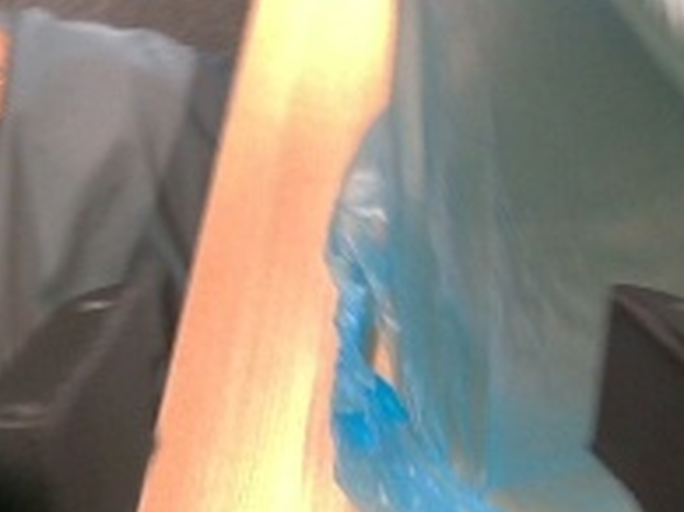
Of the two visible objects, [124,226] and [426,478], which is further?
[124,226]

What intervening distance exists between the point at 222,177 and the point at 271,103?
0.045 metres

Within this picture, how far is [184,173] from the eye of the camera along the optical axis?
1.355 feet

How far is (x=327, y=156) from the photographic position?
330mm

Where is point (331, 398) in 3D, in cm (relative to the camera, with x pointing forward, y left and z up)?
(27.6, 0.4, -5.2)

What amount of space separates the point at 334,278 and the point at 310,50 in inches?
4.75

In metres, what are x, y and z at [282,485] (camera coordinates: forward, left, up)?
(0.259, 0.021, -0.079)

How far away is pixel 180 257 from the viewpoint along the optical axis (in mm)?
402

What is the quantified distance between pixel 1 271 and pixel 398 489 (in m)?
0.214

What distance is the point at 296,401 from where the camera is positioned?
275 mm

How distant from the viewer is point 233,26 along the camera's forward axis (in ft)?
3.673

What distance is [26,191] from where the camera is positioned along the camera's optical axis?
36.7 centimetres

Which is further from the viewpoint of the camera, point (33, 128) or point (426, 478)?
point (33, 128)

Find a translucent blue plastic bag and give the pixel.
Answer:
(482, 450)

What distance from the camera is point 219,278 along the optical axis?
0.960ft

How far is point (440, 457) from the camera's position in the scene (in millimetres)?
255

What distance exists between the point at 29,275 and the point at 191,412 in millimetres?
140
